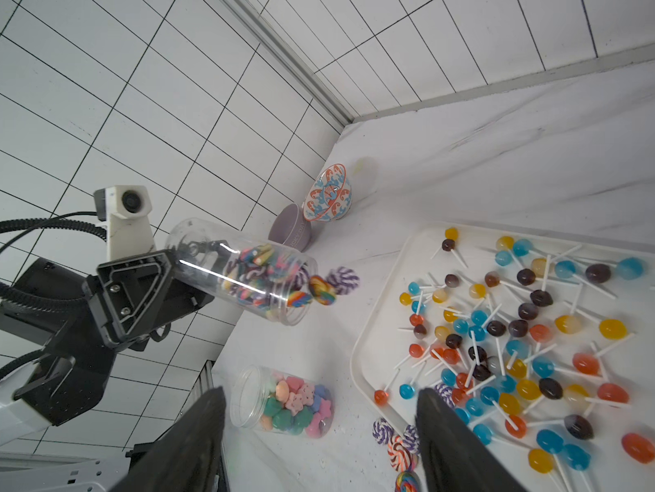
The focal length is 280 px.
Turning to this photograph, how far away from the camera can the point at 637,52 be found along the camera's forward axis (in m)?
0.294

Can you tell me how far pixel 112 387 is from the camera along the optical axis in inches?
25.18

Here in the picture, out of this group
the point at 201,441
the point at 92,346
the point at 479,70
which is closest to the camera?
the point at 201,441

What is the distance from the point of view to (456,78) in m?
0.451

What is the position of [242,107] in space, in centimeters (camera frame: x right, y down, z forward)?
(-20.3, -30.5, 64.5)

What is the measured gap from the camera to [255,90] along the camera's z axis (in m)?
0.650

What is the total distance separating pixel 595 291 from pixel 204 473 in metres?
0.292

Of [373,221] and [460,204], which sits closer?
[460,204]

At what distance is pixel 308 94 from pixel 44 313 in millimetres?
660

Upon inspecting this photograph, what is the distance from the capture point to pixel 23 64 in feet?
1.504

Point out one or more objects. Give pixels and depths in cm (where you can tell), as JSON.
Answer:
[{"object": "white tray", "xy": [366, 340], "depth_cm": 37.5}, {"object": "clear jar", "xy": [235, 273]}]

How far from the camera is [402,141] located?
0.520m

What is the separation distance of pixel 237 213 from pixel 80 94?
0.358 meters

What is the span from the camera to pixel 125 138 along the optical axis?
1.805 feet

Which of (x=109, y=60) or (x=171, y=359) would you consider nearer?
(x=109, y=60)

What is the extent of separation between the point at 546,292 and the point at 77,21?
79.8 cm

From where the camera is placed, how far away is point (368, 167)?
0.565 meters

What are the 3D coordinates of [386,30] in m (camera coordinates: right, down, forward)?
(0.095, -0.326, 0.449)
